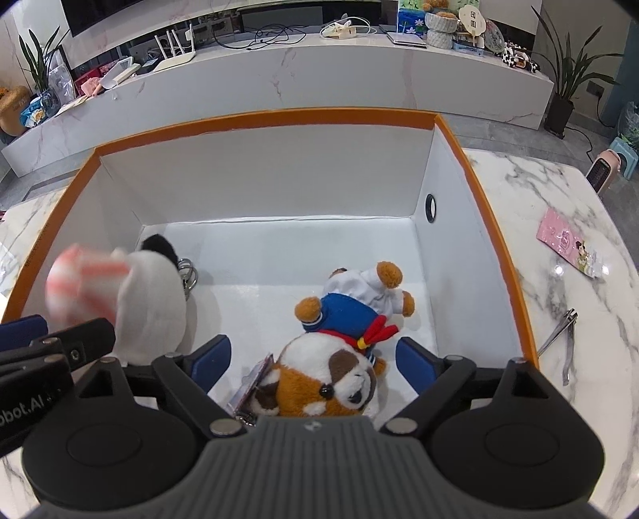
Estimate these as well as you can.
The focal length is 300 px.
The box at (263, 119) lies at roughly 19.1 centimetres from the camera.
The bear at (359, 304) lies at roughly 17.3 centimetres from the camera.
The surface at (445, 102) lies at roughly 110.5 centimetres from the camera.
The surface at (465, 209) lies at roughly 15.7 centimetres from the camera.
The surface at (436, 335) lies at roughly 21.0 centimetres from the camera.
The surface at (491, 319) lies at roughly 12.8 centimetres from the camera.
